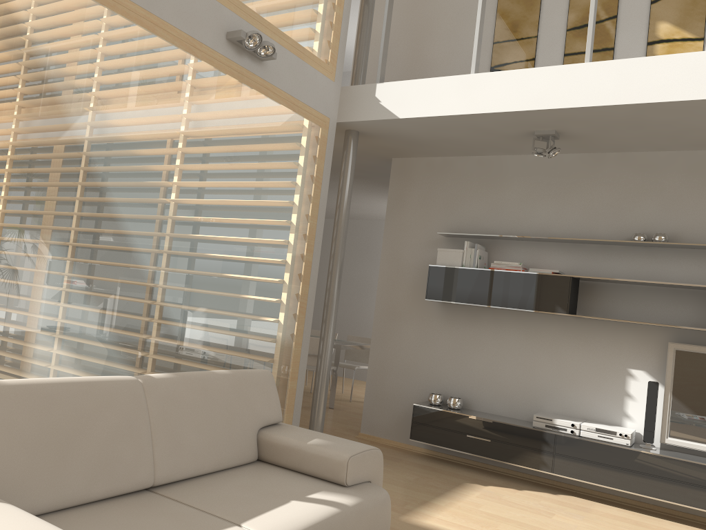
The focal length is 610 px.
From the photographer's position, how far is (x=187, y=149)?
12.0 ft

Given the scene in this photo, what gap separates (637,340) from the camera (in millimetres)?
4678

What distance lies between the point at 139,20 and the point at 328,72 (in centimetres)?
184

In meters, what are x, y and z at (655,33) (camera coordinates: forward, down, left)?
(4.86, -1.84, -2.40)

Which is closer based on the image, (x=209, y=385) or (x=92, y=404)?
(x=92, y=404)

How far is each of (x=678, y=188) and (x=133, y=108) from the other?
12.8 ft

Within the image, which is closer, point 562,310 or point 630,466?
point 630,466

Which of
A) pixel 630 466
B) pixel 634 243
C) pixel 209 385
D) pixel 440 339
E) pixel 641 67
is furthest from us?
pixel 440 339

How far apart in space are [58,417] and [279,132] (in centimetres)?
275

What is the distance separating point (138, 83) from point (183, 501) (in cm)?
220

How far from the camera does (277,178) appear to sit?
4411 mm

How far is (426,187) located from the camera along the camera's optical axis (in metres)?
5.75

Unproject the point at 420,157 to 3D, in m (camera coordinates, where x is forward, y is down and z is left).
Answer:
(5.81, -1.02, -0.65)

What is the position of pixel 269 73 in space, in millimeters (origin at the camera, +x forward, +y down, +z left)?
(4251, -1330, 582)

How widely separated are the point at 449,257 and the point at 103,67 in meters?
3.12

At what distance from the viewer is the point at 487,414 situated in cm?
512

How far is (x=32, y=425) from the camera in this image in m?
2.04

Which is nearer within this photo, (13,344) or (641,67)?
(13,344)

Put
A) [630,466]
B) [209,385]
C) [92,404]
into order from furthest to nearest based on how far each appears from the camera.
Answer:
[630,466] > [209,385] > [92,404]

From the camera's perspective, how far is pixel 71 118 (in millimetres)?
3014

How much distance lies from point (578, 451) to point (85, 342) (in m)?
3.48

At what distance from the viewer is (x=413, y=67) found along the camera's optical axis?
597cm

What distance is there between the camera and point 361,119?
16.0 ft
